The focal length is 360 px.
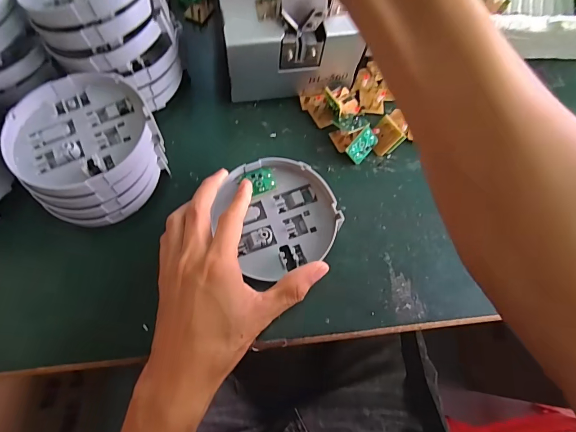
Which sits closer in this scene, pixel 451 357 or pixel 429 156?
pixel 429 156

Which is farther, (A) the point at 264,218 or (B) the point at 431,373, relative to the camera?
(B) the point at 431,373

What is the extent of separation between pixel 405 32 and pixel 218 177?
0.190 metres

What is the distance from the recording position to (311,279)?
10.70 inches

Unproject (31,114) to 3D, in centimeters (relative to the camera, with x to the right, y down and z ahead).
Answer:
(-20.3, -8.0, 27.2)

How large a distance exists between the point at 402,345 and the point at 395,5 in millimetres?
477

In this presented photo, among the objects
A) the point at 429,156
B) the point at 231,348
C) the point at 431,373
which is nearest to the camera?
the point at 429,156

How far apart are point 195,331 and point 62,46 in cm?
24.8

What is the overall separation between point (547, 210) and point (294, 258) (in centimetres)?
16.8

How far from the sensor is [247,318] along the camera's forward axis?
0.822 ft

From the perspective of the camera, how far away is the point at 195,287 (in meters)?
0.239

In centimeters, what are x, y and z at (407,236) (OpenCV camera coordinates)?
(10.4, 1.9, 32.4)

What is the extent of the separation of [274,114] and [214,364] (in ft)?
0.779

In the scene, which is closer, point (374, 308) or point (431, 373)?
point (374, 308)

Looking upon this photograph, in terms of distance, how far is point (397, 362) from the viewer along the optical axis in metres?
0.507

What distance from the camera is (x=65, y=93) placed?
283 millimetres

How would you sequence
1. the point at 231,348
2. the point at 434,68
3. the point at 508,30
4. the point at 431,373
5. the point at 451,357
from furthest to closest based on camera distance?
1. the point at 451,357
2. the point at 431,373
3. the point at 508,30
4. the point at 231,348
5. the point at 434,68

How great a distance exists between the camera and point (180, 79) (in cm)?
34.8

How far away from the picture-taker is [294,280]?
266mm

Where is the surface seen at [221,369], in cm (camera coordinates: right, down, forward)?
(-4.5, 10.3, 23.8)

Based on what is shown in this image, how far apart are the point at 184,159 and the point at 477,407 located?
1005mm

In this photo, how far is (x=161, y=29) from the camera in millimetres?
290

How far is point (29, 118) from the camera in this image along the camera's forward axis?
0.270 meters
